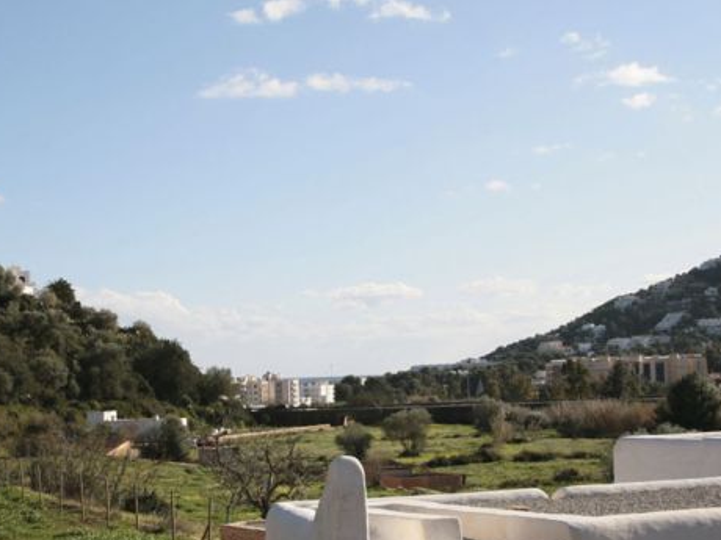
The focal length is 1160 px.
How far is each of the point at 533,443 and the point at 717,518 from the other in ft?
113

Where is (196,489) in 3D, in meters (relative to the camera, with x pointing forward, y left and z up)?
(30.87, 4.43, -5.96)

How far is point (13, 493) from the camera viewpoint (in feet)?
83.2

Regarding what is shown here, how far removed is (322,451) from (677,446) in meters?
27.8

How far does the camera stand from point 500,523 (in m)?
10.5

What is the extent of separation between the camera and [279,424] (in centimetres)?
6179

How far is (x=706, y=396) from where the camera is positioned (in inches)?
1604

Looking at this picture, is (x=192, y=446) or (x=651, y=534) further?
(x=192, y=446)

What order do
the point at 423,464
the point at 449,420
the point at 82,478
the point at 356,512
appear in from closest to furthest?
the point at 356,512 → the point at 82,478 → the point at 423,464 → the point at 449,420

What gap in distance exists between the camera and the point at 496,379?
2986 inches

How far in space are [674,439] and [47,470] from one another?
16653 millimetres

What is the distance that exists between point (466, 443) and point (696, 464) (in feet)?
101

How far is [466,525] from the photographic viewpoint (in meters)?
10.9

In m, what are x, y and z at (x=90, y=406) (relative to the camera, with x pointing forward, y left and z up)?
(56.52, 13.47, -6.78)

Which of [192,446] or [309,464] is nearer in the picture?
[309,464]

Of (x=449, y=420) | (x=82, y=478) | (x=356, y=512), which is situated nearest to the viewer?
(x=356, y=512)

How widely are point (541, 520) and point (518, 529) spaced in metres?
0.32

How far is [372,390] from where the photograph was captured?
260 ft

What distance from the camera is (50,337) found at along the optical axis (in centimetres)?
6381

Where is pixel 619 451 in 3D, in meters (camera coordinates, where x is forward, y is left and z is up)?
(15.84, -3.45, -2.45)

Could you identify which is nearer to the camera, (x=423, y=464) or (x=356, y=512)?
(x=356, y=512)

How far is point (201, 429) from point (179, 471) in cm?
1959

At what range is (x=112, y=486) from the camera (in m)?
25.0
